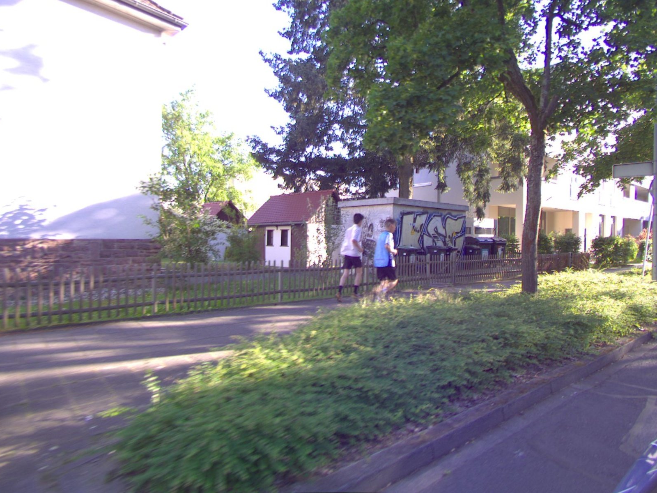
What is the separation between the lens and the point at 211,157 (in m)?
41.3

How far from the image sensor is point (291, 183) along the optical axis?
67.1 ft

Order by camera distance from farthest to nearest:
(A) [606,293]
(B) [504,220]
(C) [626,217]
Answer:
1. (C) [626,217]
2. (B) [504,220]
3. (A) [606,293]

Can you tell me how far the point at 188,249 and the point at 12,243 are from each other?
165 inches

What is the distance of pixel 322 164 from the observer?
857 inches

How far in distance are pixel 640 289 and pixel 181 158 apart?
3792 cm

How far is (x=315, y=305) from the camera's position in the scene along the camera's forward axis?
8.13 m

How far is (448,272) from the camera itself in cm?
1206

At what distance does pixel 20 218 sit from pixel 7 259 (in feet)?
2.85

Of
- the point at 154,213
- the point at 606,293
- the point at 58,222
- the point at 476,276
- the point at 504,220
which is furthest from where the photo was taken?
the point at 504,220

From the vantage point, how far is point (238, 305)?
25.3 ft

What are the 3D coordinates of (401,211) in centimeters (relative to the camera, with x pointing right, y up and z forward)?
(273, 124, 1511)

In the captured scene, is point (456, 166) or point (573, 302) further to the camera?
point (456, 166)

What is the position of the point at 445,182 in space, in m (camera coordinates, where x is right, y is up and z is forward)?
(6.65, 3.52, 22.95)

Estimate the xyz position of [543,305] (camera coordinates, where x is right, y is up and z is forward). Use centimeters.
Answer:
(334, -88, 628)

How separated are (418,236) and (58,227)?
11.5 metres

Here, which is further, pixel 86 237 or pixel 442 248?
pixel 442 248

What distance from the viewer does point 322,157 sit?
2203 centimetres

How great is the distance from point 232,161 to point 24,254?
37299mm

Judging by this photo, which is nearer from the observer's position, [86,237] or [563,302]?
[563,302]

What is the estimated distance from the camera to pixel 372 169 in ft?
68.0

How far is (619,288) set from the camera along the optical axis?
26.8 ft

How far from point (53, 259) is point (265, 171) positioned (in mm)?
13040
